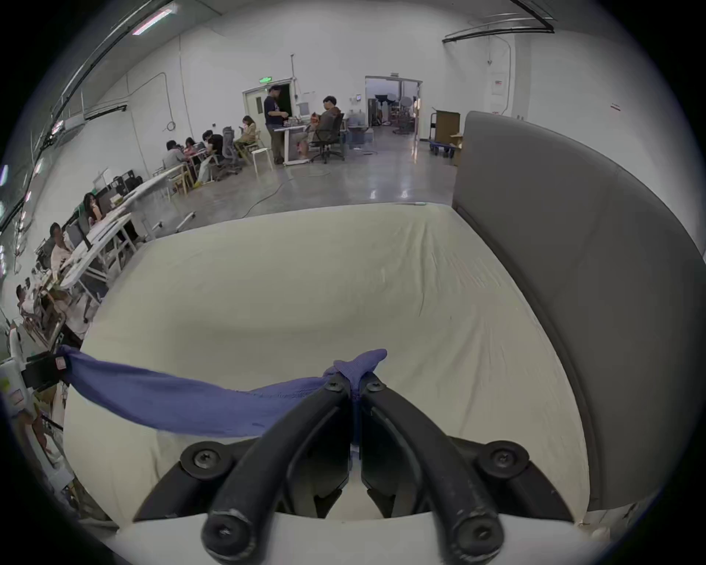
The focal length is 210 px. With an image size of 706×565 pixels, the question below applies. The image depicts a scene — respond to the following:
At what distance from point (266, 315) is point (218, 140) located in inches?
174.30

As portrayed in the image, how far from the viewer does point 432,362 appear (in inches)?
16.99

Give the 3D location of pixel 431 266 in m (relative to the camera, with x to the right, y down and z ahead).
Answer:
(0.256, -0.054, 0.652)

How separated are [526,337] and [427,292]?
32.8 centimetres

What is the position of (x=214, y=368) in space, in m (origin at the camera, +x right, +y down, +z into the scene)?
(-0.350, 0.215, 0.424)

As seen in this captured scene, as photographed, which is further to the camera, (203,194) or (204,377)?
(203,194)

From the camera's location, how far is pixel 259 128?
174.31 inches

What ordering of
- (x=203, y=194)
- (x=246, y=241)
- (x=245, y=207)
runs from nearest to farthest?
(x=246, y=241) → (x=245, y=207) → (x=203, y=194)

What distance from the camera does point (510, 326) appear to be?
47.3 centimetres

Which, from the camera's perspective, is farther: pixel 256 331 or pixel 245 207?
pixel 245 207

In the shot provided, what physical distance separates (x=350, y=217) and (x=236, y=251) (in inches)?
19.98

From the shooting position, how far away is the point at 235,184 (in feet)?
10.067

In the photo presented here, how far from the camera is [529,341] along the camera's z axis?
0.430 m

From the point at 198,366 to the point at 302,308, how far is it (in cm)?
33.5

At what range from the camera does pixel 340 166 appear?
10.694 ft

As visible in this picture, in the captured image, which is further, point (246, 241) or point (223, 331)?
point (246, 241)

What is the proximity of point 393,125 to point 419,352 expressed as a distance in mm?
6992

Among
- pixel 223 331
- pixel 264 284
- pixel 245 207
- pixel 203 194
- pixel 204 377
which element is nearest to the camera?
pixel 204 377

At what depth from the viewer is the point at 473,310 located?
0.521 meters

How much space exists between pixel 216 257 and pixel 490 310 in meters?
1.004

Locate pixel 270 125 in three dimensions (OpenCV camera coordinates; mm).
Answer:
(-1544, -2935, 2999)

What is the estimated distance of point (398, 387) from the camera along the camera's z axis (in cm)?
39.8

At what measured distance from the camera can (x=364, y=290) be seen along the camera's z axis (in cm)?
58.9
